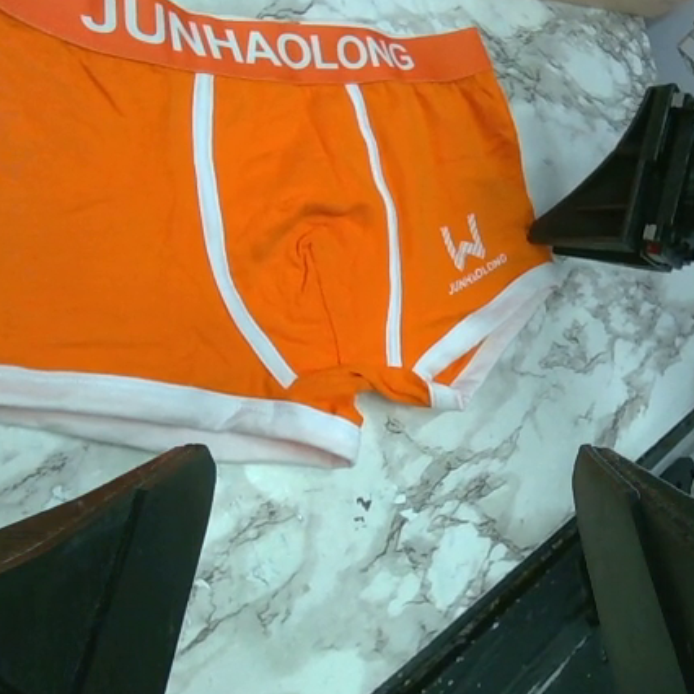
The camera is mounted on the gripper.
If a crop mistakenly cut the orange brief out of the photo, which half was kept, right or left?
right

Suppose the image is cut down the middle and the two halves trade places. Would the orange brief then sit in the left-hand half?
no

